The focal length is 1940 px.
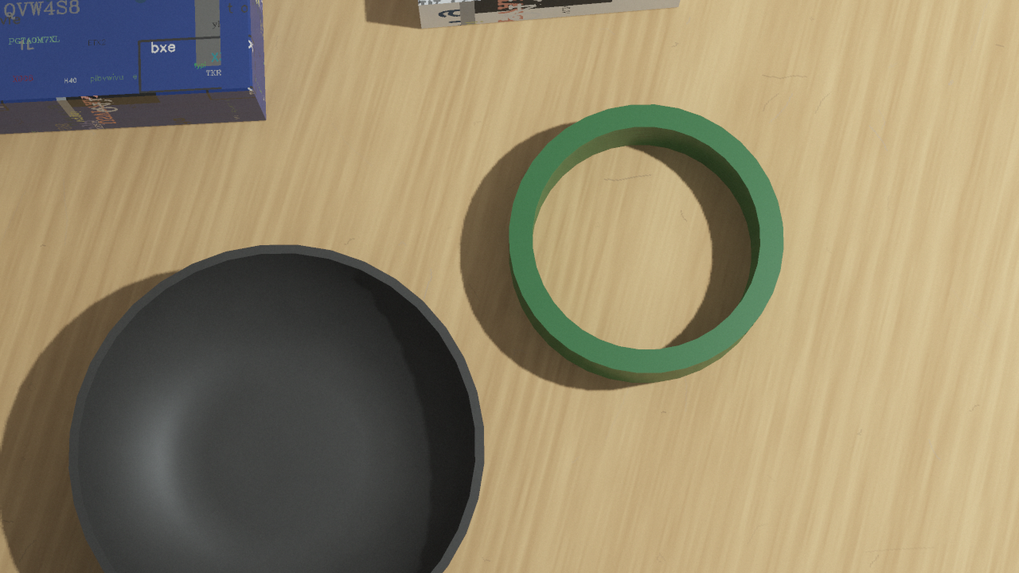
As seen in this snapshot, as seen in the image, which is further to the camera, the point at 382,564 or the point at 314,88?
the point at 314,88

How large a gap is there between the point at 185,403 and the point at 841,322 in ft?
0.739

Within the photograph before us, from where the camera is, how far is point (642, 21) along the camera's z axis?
2.246 feet

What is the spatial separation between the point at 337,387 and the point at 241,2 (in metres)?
0.133

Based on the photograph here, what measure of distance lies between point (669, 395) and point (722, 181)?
0.078 meters

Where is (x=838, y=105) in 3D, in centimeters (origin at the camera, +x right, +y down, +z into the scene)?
(11.5, -6.3, 67.9)

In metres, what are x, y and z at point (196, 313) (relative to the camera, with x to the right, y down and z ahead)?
(-0.105, 0.009, 0.648)

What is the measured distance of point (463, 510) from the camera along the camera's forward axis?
62.2cm

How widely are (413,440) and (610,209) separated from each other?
10.5 cm

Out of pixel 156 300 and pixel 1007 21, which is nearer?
pixel 156 300

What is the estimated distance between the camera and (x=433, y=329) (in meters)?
0.633

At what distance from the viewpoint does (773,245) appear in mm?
645

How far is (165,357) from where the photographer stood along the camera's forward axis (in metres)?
0.649

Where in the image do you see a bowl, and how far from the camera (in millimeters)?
(277,424), 654 millimeters

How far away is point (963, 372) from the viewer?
2.172ft

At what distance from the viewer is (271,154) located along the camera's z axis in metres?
0.676

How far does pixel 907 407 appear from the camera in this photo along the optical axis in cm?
66.0
